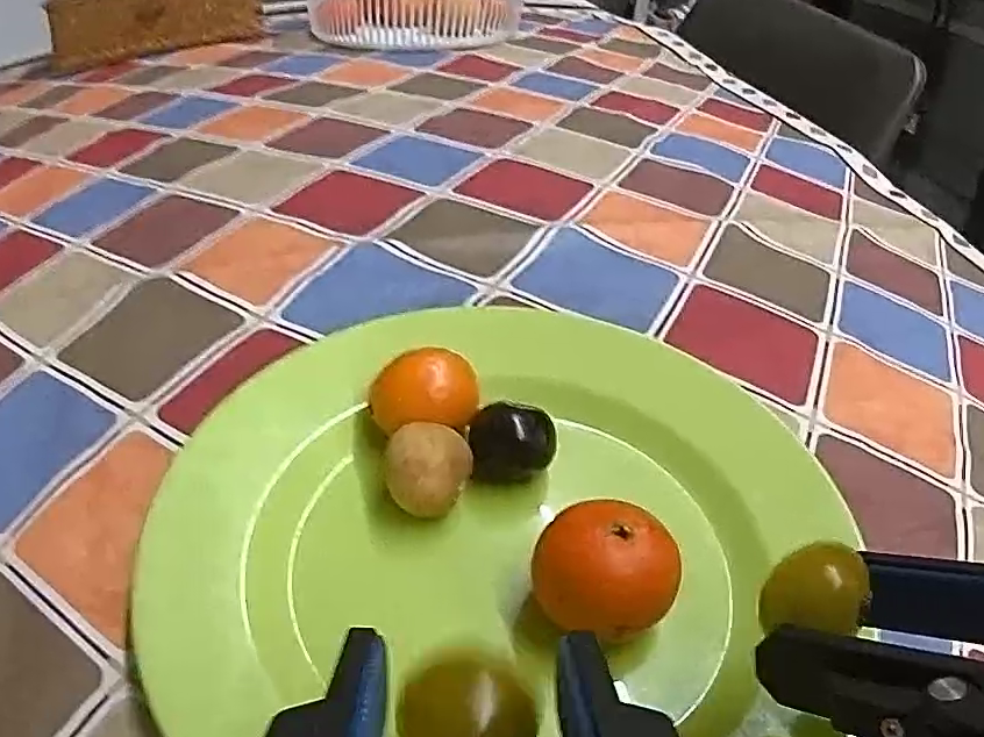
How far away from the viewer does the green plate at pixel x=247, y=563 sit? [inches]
7.8 in.
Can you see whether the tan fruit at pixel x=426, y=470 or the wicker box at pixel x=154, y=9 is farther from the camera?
The wicker box.
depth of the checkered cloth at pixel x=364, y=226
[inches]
14.1 in.
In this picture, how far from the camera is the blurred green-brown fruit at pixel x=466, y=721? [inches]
4.3 in.
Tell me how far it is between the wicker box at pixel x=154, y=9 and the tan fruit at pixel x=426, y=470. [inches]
29.0 in.
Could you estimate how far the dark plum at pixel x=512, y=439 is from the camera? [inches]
8.7 in.
